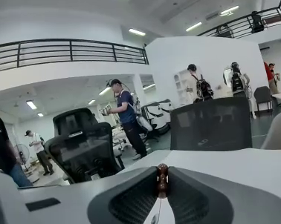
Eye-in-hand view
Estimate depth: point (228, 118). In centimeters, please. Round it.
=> 43 centimeters
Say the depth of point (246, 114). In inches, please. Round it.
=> 14 inches
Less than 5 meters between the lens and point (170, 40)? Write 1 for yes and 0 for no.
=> 1
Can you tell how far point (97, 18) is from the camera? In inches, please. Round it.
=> 146 inches
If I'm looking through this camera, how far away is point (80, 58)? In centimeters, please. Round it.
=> 321 centimeters
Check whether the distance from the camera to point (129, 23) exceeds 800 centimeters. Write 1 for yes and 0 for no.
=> 0
